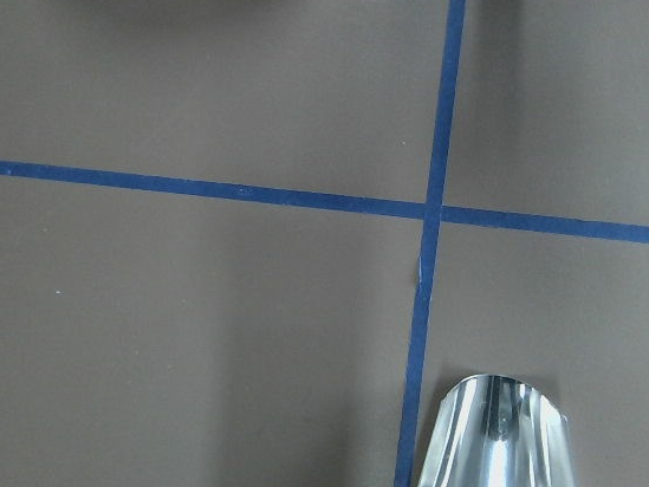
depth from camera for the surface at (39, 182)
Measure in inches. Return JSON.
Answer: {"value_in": 14.8}
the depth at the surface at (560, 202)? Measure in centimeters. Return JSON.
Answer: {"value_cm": 32.6}
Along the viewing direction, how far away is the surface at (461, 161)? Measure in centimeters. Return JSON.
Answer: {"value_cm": 33.4}
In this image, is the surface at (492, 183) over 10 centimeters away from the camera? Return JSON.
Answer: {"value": true}
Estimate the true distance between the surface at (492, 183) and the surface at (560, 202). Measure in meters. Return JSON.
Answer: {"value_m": 0.042}
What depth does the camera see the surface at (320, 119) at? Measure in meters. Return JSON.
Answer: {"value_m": 0.347}
